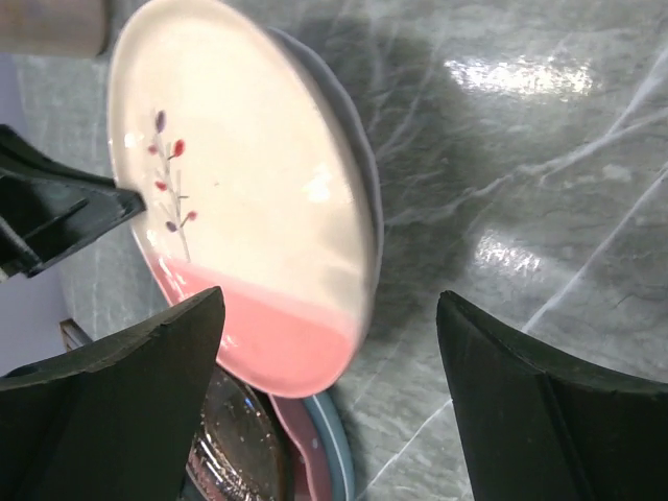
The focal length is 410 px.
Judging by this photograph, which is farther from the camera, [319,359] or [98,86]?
[98,86]

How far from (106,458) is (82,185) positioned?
9.64 inches

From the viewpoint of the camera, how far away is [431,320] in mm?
212

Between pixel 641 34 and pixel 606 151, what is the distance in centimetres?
3.7

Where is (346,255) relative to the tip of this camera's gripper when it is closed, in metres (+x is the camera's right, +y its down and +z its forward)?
(0.007, -0.016, 0.026)

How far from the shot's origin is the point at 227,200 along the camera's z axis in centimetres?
22.1

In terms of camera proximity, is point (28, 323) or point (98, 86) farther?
point (28, 323)

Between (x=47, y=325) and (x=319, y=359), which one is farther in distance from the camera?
(x=47, y=325)

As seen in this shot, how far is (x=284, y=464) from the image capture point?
0.270 meters

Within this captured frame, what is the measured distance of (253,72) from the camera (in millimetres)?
169

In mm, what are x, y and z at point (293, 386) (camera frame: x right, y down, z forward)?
(-27, 77, 229)

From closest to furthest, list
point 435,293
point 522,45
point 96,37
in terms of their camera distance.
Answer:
point 522,45 < point 435,293 < point 96,37

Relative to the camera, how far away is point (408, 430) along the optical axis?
0.243 meters

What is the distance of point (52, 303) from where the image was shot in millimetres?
700

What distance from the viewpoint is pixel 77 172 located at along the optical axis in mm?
283

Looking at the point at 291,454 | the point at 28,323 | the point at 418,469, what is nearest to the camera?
the point at 418,469

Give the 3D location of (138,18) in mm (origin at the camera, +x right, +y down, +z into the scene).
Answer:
(-98, -111, 195)

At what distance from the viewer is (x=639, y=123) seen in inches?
5.39

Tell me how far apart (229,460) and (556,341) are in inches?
11.37

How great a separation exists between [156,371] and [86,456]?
1.04 inches

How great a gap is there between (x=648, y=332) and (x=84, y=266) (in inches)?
24.89

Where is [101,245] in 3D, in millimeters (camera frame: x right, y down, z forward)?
(-297, -3, 503)

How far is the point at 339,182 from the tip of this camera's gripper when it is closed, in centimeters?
4.6

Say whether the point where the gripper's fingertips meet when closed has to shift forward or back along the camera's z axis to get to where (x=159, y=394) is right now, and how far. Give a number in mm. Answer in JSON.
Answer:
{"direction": "back", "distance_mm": 51}

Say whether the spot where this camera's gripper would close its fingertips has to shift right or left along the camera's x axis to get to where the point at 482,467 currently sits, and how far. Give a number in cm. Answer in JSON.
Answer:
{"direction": "right", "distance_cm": 4.0}

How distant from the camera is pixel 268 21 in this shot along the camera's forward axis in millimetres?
232

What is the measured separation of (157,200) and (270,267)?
0.348 ft
